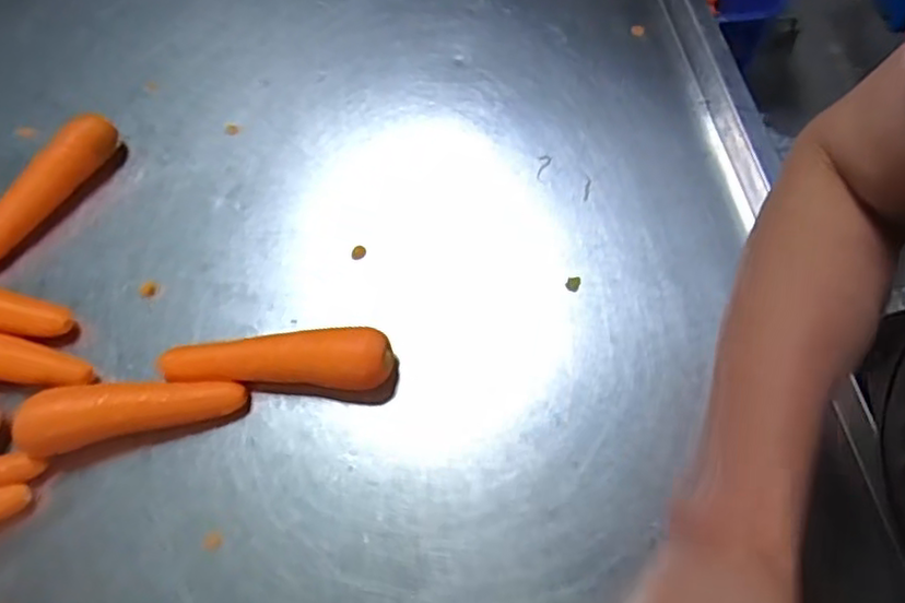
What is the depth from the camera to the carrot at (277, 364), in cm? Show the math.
Edge pixels: (158, 359), (396, 359)
True size parallel to the image plane ≈ 18.2 cm
Apparent size = 396 - 158 = 238 px
Focal length ≈ 700 px
Depth = focal length · true size / apparent size = 700 · 18.2 / 238 = 53.5 cm
